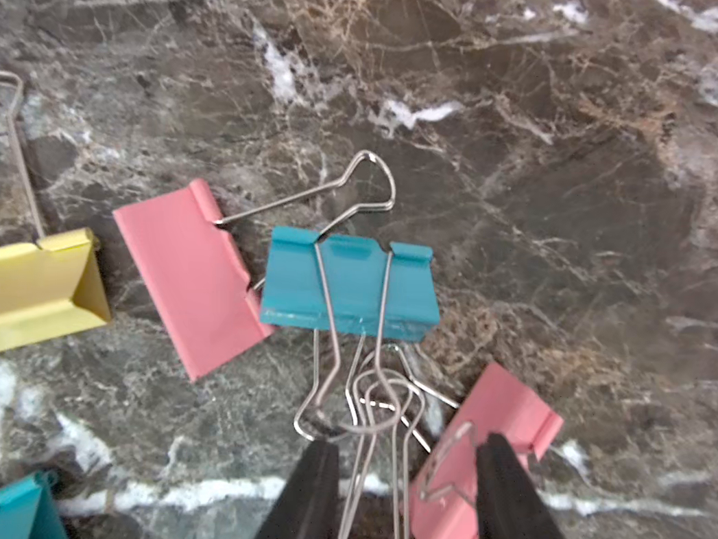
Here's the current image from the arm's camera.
If the image were mirrored left-to-right, which side would the teal clip @ (354, 255) be on relative to the yellow clip @ (2, 298), left or right? Answer: left
To slide the pink binder clip @ (500, 407) away from the yellow clip @ (2, 298), which way do I push it, right or left, from the camera's view? Answer: right
In a mirrored copy of this image, which would be further right, the pink binder clip @ (500, 407) or the teal clip @ (354, 255)? Answer: the teal clip
